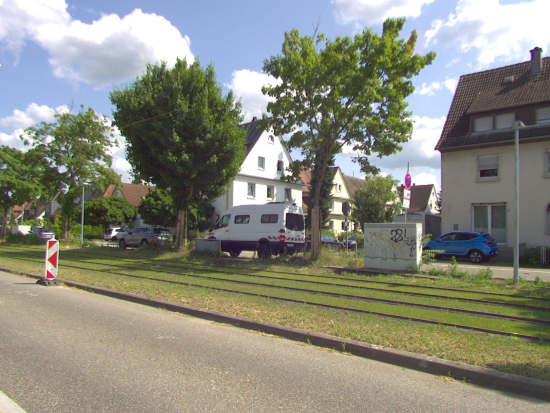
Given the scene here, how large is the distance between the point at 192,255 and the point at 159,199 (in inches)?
795

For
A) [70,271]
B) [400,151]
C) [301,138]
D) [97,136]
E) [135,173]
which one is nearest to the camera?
[70,271]

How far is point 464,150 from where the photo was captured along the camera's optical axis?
24.5 m

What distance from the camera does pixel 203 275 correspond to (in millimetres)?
13690

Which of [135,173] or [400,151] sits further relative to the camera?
[135,173]

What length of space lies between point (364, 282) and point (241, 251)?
31.3ft

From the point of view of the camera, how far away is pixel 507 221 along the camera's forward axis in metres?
22.8

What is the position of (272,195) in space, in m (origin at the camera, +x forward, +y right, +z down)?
(41.99, -0.30, -1.14)

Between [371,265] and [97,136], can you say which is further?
[97,136]

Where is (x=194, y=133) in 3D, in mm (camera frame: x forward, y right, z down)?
(21058, -4165, -3670)

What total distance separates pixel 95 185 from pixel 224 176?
1959cm

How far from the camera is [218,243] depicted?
20024mm

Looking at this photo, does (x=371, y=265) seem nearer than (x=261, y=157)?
Yes

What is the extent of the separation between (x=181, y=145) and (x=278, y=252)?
7.28 m

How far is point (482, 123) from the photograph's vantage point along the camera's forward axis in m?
24.7

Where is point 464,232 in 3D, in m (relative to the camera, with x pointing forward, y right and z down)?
(22.06, 10.32, 1.35)

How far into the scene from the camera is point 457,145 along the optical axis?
24.4 m

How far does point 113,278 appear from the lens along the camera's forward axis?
12288 millimetres

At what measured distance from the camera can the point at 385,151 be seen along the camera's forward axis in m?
18.0

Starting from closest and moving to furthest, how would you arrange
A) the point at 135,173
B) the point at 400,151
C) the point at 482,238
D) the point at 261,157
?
the point at 400,151, the point at 482,238, the point at 135,173, the point at 261,157

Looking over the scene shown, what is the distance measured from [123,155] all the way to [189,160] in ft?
19.2

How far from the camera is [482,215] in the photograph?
2416 centimetres

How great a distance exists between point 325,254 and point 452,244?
29.2 ft
